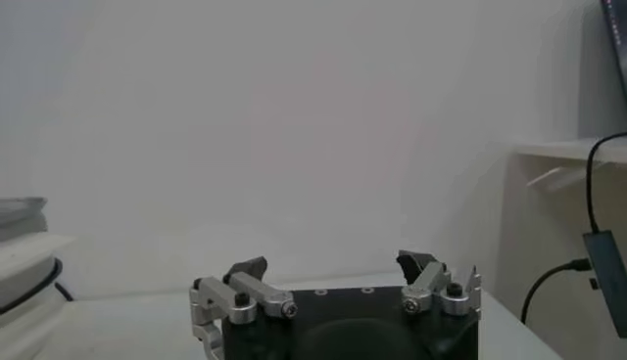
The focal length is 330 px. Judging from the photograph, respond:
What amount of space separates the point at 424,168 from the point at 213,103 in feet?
1.319

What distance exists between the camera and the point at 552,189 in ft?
2.055

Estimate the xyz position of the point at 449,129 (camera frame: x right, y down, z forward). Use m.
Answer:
(0.247, -0.102, 0.606)

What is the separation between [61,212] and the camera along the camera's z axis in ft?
1.847

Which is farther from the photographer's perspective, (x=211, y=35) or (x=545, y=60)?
(x=545, y=60)

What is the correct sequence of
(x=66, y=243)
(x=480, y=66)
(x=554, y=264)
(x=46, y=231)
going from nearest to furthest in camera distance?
(x=66, y=243) → (x=46, y=231) → (x=480, y=66) → (x=554, y=264)

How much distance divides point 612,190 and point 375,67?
47.5 cm

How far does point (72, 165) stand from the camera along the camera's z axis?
21.83 inches

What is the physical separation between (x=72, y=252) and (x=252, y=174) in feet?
1.163

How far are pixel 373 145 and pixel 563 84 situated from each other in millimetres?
385

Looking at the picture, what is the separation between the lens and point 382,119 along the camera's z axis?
23.24 inches

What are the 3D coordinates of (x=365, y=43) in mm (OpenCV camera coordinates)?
(85, -244, 564)

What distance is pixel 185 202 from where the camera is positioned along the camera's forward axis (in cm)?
58.2

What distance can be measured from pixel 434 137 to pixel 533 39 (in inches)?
9.97

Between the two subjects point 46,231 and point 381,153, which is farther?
point 381,153

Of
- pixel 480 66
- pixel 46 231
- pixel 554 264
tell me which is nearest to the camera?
pixel 46 231

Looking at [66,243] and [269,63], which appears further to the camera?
[269,63]

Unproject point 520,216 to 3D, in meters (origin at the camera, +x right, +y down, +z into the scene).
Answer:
(0.410, 0.066, 0.649)

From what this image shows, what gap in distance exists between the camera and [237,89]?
0.557 meters

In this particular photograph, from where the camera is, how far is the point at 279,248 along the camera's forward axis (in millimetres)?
613

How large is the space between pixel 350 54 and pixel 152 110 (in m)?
0.353

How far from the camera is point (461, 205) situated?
634 mm

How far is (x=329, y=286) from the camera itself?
23.50 inches
